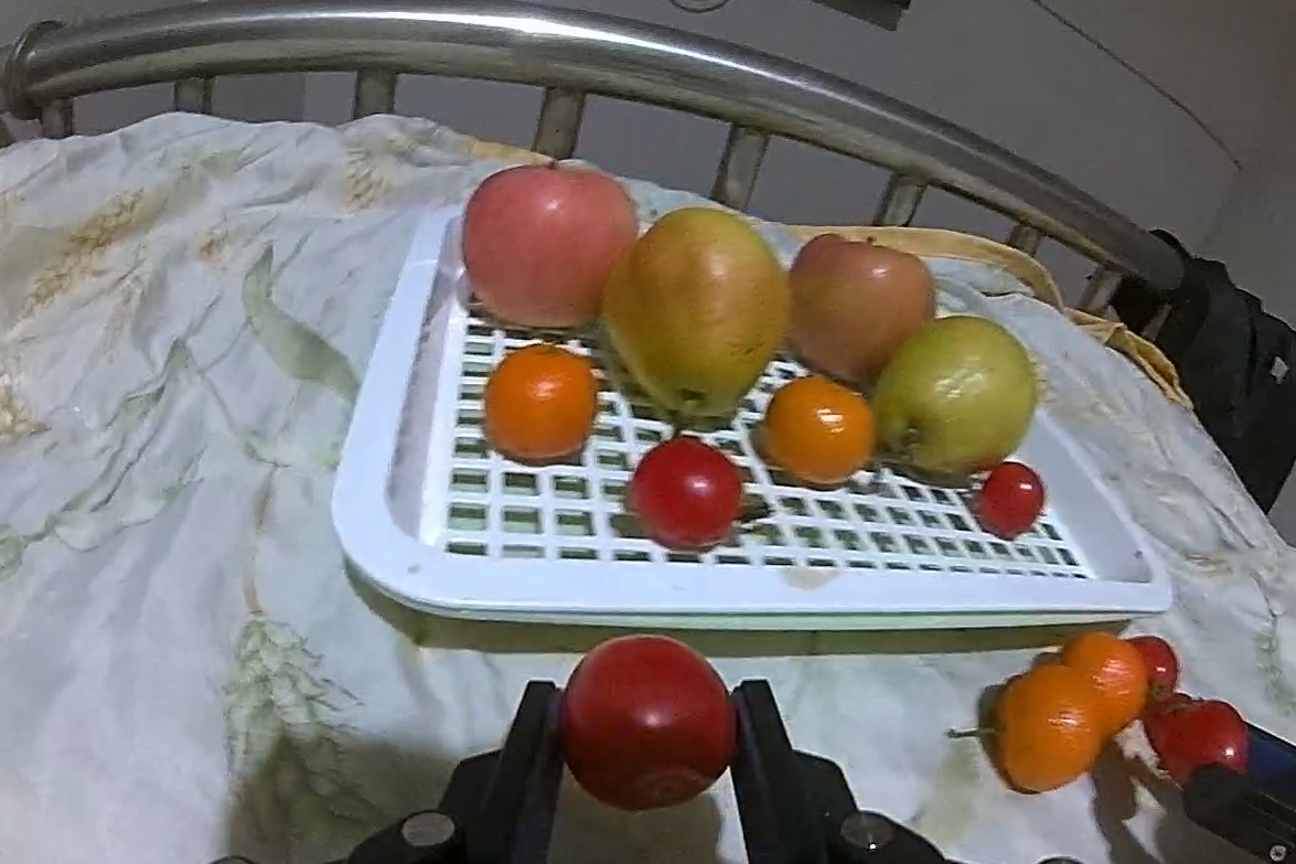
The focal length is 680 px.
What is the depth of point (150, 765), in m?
0.116
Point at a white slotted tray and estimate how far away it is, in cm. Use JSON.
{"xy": [479, 578], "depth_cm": 14.5}
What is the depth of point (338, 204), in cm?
32.3
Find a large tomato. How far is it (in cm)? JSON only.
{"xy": [646, 722], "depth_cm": 10.3}
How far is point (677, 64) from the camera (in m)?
0.386
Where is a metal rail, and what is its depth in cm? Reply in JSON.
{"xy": [545, 38], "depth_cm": 36.0}
